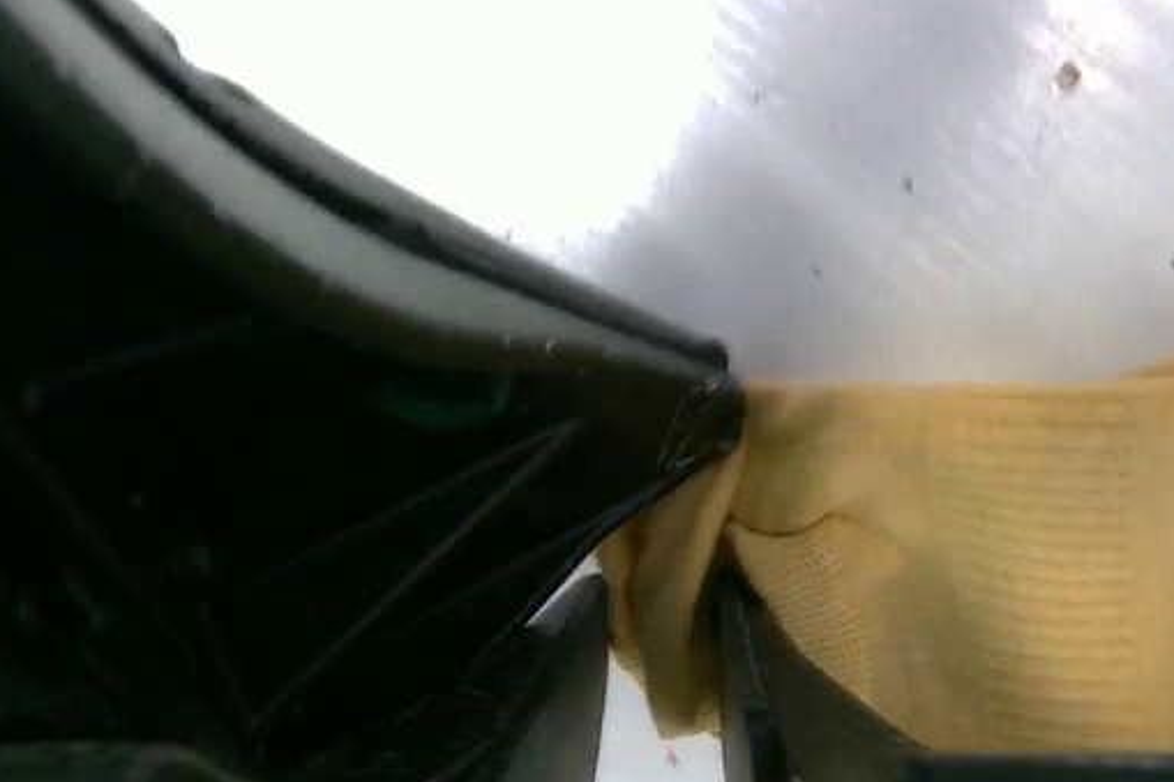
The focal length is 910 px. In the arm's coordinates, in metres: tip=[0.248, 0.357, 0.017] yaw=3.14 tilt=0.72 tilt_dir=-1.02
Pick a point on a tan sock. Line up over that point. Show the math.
Tan sock: at (1161, 559)
Spot straight below the gripper: (662, 599)
Error right in the image ≈ 0.071 m
Error up in the image ≈ 0.019 m
Image right, in the arm's axes = (cos(yaw), sin(yaw)) = (cos(3.14), sin(3.14)) = (-1.000, 0.002)
Image up, in the arm's axes = (-sin(yaw), cos(yaw)) = (-0.002, -1.000)
Move = error right × image right + error up × image up = 0.071 × (-1.000, 0.002) + 0.019 × (-0.002, -1.000) = (-0.071, -0.019) m
New position = tip + move = (0.248, 0.357) + (-0.071, -0.019) = (0.177, 0.338) m
Distance to move = √((-0.071)² + (-0.019)²) = 0.073 m
Lined up to begin with (within 0.02 m)? 0.073 ≥ 0.02, so no
